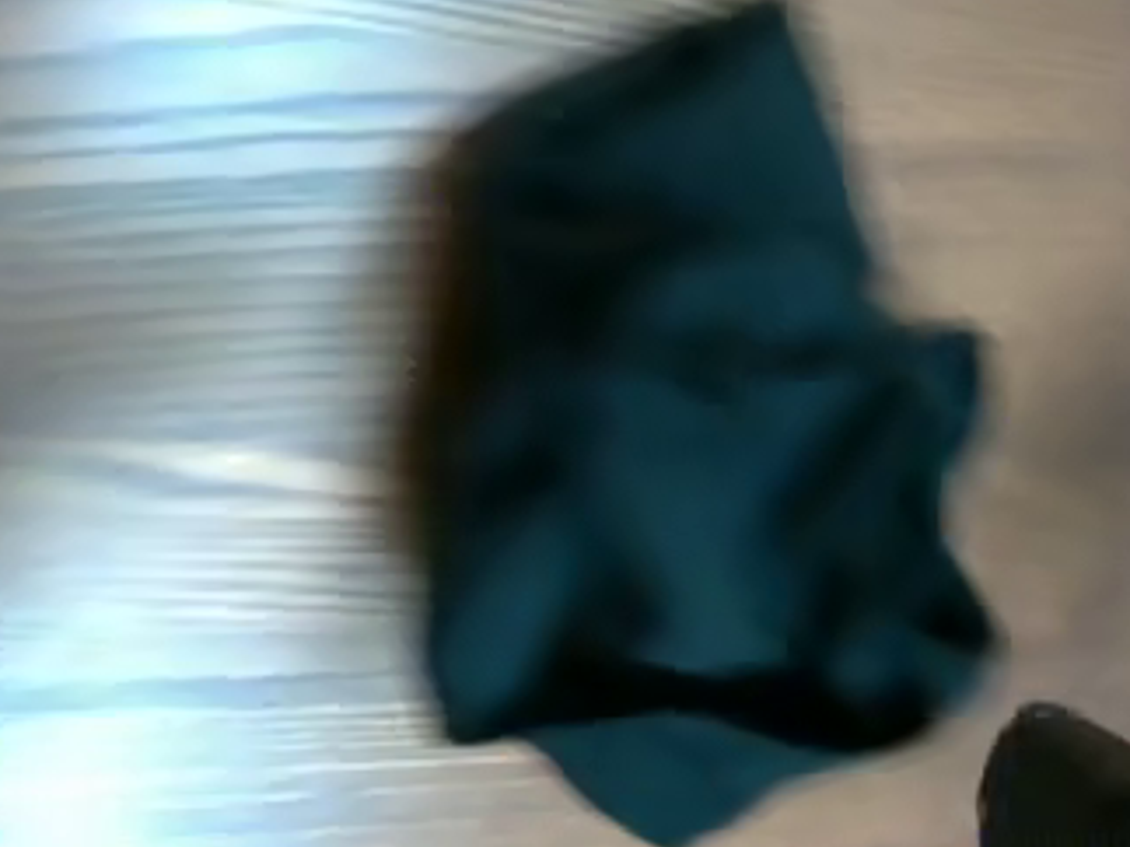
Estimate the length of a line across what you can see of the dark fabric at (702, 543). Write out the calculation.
Real size ≈ 24.0 cm
Edges: (682, 25), (713, 826)
Size in pixels = √((713 − 682)² + (826 − 25)²) = 802 px
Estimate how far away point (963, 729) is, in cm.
45.2
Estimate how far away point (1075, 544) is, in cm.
45.0
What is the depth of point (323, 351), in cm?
32.8
